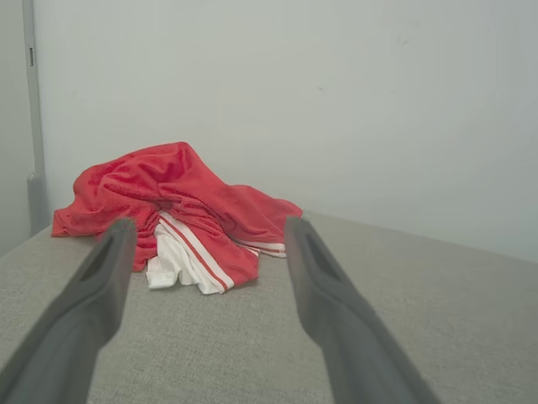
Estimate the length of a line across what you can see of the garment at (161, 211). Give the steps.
Real size ≈ 21.4 cm
Opposite edges: (85, 171), (257, 262)
Apparent size = √((257 − 85)² + (262 − 171)²) = 195 px
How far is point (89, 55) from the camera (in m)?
0.760
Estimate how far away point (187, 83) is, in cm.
72.4
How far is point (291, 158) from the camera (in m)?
0.717
